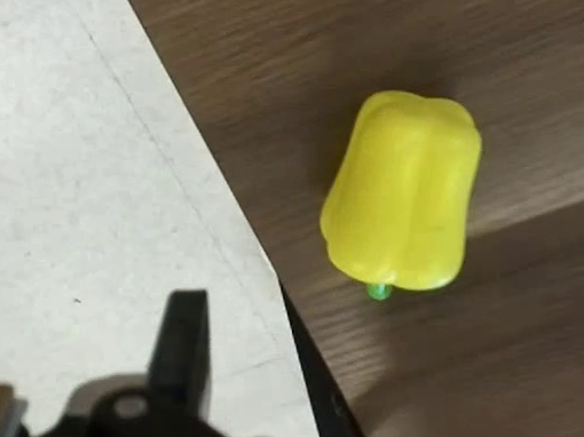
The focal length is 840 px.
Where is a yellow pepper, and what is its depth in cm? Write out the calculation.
Position in the image: (393, 220)
Opposite edges: (332, 185), (466, 208)
Size in the image = sqrt((466 - 332)**2 + (208 - 185)**2) = 136 px
Physical size ~ 3.9 cm
Distance = focal length * physical size / size in the image = 840 * 3.9 / 136 = 24.1 cm
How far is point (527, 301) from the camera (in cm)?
30.7
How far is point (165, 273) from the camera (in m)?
1.09
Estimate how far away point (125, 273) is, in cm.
109.2
